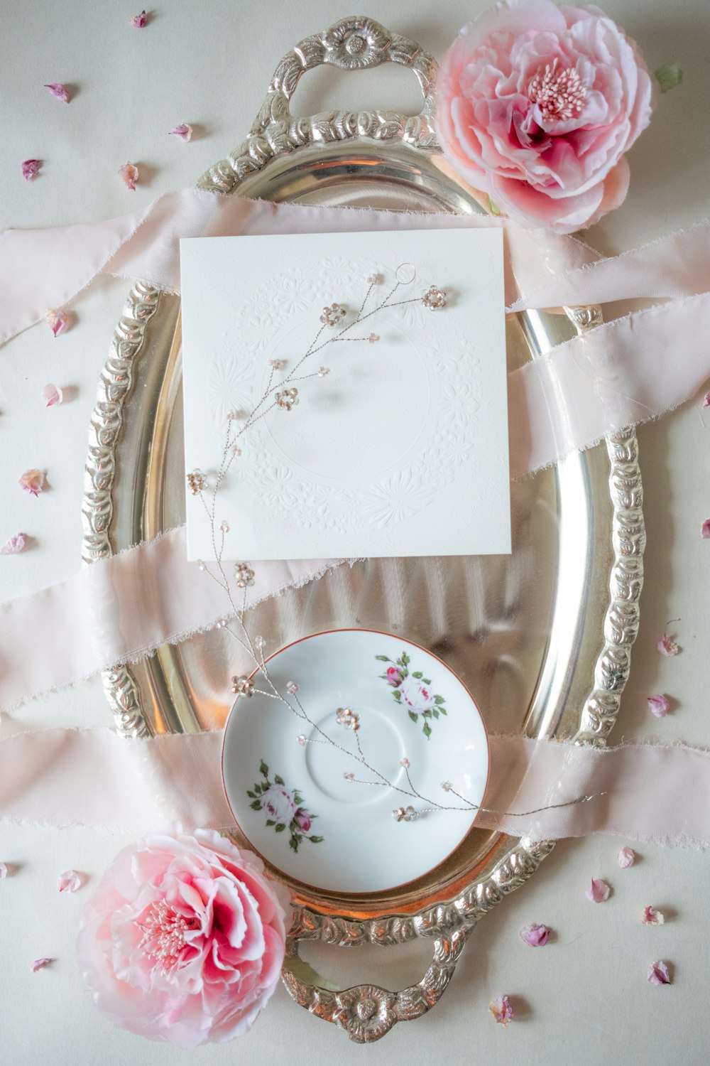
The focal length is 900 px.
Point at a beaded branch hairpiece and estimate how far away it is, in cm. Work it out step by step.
Position in the image: (246, 571)
Edges: (323, 311), (348, 780)
Apparent span = sqrt((348 - 323)^2 + (780 - 311)^2) = 470 px
Actual span ≈ 24.1 cm
Depth = focal length * actual span / apparent span = 900 * 24.1 / 470 = 46.1 cm
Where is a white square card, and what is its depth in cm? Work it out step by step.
Position in the image: (369, 399)
Edges: (232, 239), (468, 552)
Apparent span = sqrt((468 - 232)^2 + (552 - 239)^2) = 392 px
Actual span ≈ 20.1 cm
Depth = focal length * actual span / apparent span = 900 * 20.1 / 392 = 46.1 cm
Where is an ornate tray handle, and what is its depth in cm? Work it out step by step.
Position in the image: (332, 124)
Edges: (198, 183), (424, 51)
Apparent span = sqrt((424 - 198)^2 + (183 - 51)^2) = 262 px
Actual span ≈ 13.4 cm
Depth = focal length * actual span / apparent span = 900 * 13.4 / 262 = 46.0 cm
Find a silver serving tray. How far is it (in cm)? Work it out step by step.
Position in the image: (441, 607)
Edges: (292, 55), (433, 1002)
Apparent span = sqrt((433 - 292)^2 + (1002 - 55)^2) = 957 px
Actual span ≈ 50.1 cm
Depth = focal length * actual span / apparent span = 900 * 50.1 / 957 = 47.1 cm
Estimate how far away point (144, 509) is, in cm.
47.1
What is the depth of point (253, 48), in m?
0.480
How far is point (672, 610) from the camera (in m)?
0.481
